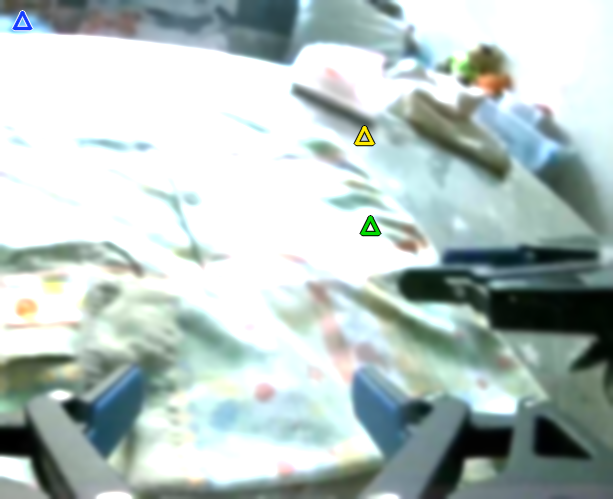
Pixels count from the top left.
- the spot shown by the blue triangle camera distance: 124.6 centimeters
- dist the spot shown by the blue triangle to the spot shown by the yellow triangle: 144.7 centimeters
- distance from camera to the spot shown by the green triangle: 33.3 centimeters
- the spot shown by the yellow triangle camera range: 51.1 centimeters
